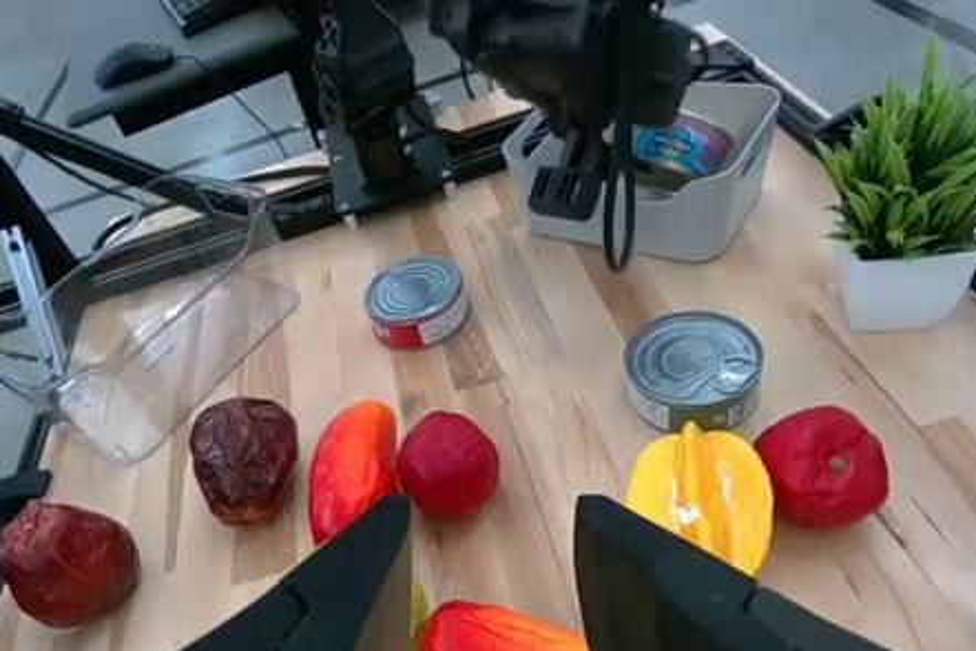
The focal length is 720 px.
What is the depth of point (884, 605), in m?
0.371
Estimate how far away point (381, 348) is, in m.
0.603
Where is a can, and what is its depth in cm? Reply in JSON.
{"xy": [693, 366], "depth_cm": 46.8}
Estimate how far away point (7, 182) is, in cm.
67.5
